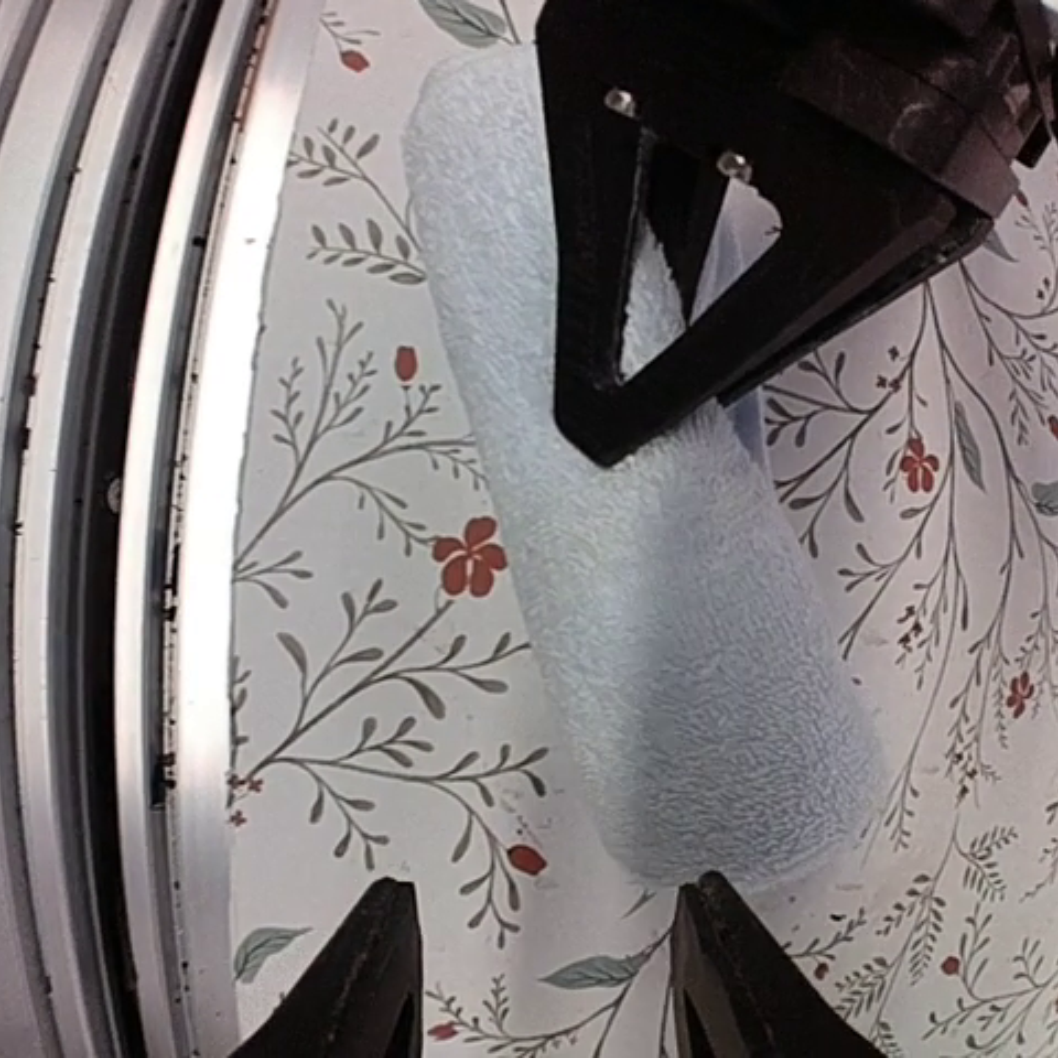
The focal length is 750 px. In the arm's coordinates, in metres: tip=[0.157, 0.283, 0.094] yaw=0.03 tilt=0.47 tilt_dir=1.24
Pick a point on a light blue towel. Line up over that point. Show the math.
Light blue towel: at (717, 726)
Where the gripper would land: (481, 740)
Offset right in the picture: about 0.037 m
Offset up in the picture: about 0.015 m
Picture right, in the arm's axes = (cos(yaw), sin(yaw)) = (cos(0.03), sin(0.03)) = (1.000, 0.030)
Picture up, in the arm's axes = (-sin(yaw), cos(yaw)) = (-0.030, 1.000)
Move = offset right * picture right + offset up * picture up = 0.037 * (1.000, 0.030) + 0.015 * (-0.030, 1.000) = (0.037, 0.016) m
Target = tip + move = (0.157, 0.283) + (0.037, 0.016) = (0.194, 0.299) m
Length of the move = sqrt(0.037^2 + 0.016^2) = 0.040 m
Lined up before the move (within 0.02 m)? 0.040 >= 0.02, so no
